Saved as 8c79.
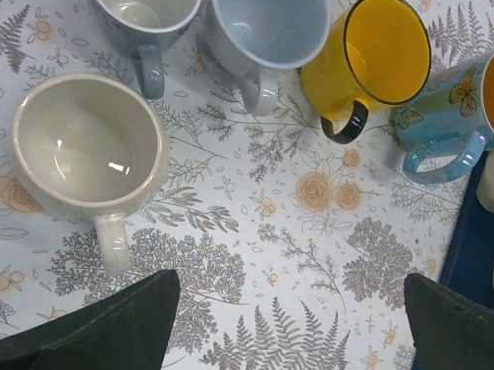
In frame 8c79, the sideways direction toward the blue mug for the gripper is right.
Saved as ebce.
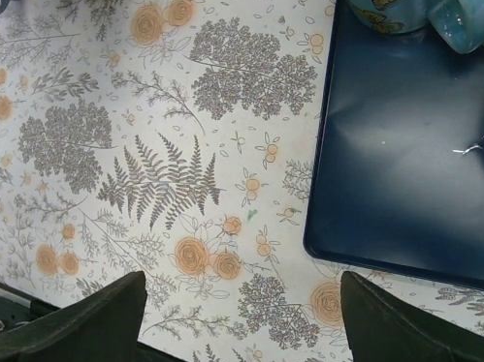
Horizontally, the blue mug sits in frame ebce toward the right.
